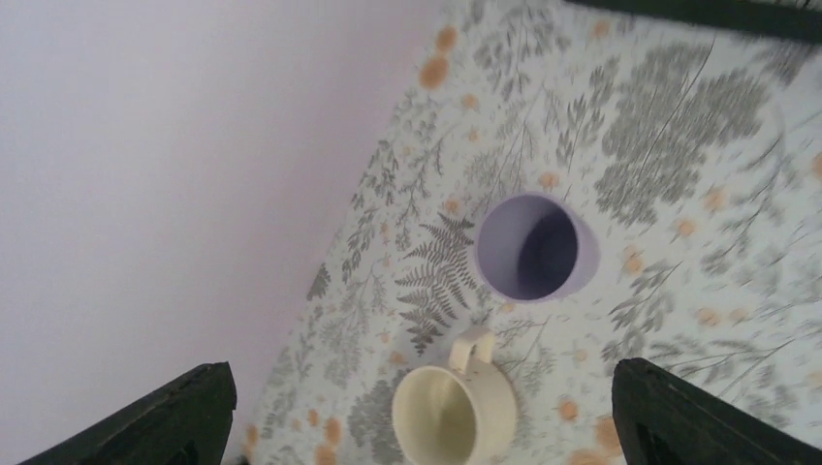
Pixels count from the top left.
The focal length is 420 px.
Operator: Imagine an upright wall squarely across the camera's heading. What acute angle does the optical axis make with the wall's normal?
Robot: around 52 degrees
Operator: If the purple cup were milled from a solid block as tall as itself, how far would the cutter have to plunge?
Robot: around 3.9 inches
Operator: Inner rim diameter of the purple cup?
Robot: around 2.8 inches
